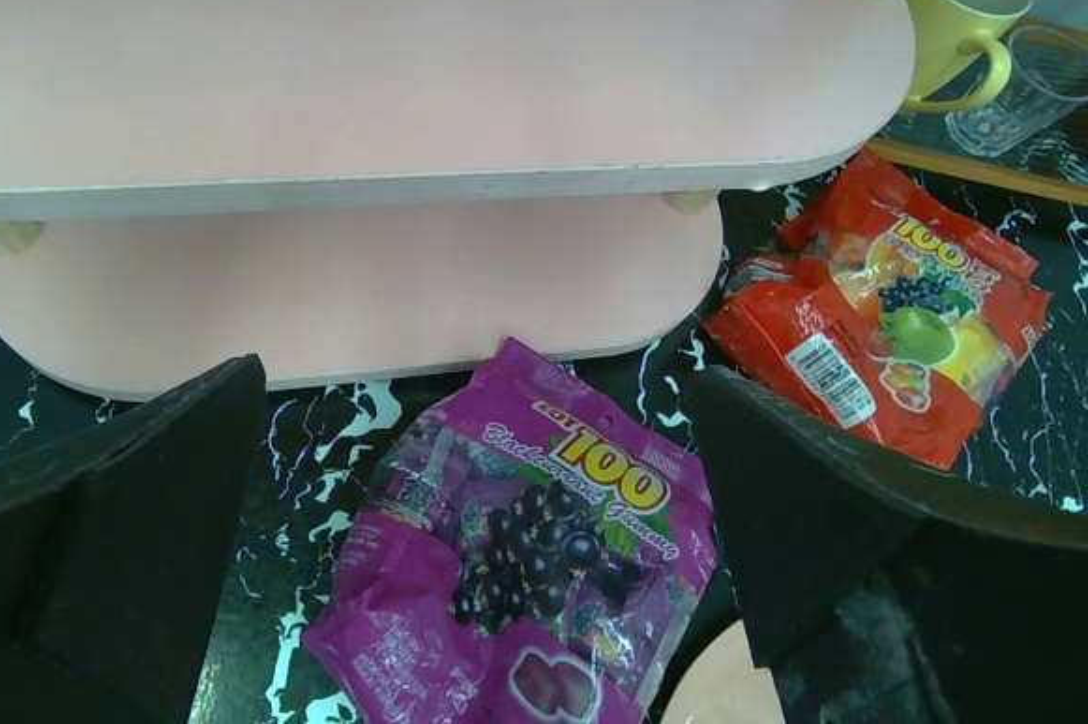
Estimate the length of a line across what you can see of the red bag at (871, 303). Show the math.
Real size ≈ 12.6 cm
Edges: (801, 257), (1001, 388)
Size in pixels = √((1001 - 801)² + (388 - 257)²) = 239 px
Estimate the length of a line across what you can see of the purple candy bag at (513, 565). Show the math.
Real size ≈ 13.7 cm
Edges: (370, 498), (677, 642)
Size in pixels = √((677 - 370)² + (642 - 498)²) = 339 px
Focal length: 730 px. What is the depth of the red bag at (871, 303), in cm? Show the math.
Distance from the camera = focal length × real size / size in pixels = 730 × 12.6 / 239 = 38.5 cm
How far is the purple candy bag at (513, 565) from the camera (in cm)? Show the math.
Distance from the camera = focal length × real size / size in pixels = 730 × 13.7 / 339 = 29.5 cm
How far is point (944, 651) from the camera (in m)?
0.07
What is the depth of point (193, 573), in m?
0.11
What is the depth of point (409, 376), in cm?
38.2
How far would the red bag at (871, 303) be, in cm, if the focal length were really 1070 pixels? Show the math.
Distance from the camera = focal length × real size / size in pixels = 1070 × 12.6 / 239 = 56.4 cm
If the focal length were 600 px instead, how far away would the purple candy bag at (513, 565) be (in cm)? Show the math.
Distance from the camera = focal length × real size / size in pixels = 600 × 13.7 / 339 = 24.2 cm
